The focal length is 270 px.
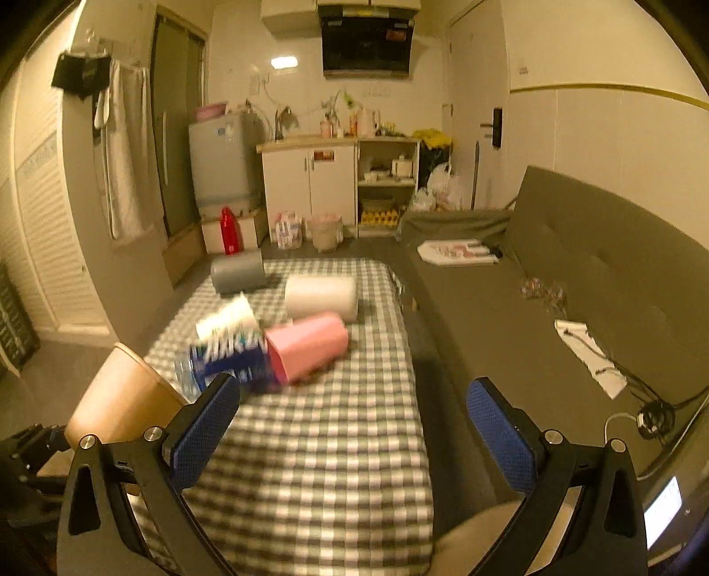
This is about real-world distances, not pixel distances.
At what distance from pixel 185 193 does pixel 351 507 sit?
7.009 feet

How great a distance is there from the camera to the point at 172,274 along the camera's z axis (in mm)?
1516

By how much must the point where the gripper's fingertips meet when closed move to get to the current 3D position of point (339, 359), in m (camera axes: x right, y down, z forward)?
(-0.022, 0.042, 0.211)

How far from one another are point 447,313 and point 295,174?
1.606 metres

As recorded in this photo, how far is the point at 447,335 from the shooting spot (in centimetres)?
71.2

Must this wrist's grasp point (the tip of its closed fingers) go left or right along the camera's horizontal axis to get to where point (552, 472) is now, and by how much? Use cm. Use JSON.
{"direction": "right", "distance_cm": 5.1}

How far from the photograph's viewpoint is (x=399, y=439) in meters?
0.239

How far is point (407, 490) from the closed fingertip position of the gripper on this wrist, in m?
0.153

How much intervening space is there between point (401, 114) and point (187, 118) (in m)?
1.763

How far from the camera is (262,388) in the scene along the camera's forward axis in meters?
0.297

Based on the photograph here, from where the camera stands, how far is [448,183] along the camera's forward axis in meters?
1.883

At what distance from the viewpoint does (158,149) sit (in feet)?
3.906

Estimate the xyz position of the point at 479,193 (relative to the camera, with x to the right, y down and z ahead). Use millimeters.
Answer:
(827, -694, 1583)

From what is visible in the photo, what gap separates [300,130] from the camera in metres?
1.969

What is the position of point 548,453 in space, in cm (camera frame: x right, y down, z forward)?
(5.6, 4.5, 5.5)

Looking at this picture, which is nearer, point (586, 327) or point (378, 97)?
point (586, 327)

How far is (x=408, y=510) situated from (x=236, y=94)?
2719 mm

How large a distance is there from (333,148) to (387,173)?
1.736ft

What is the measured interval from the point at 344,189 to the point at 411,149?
2.241ft

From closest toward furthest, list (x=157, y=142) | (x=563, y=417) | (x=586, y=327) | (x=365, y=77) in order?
(x=563, y=417)
(x=586, y=327)
(x=157, y=142)
(x=365, y=77)

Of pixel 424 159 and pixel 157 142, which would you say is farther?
pixel 424 159

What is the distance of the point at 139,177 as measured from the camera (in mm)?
990

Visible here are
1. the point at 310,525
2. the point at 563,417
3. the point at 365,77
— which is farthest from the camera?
the point at 365,77

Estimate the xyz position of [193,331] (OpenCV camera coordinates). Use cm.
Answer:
(-26.4, 5.5, 38.4)

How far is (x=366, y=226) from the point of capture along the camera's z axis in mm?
2085

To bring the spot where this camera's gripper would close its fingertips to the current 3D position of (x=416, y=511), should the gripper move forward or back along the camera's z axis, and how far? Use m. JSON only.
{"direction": "forward", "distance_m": 0.045}

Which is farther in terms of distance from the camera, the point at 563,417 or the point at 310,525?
the point at 563,417
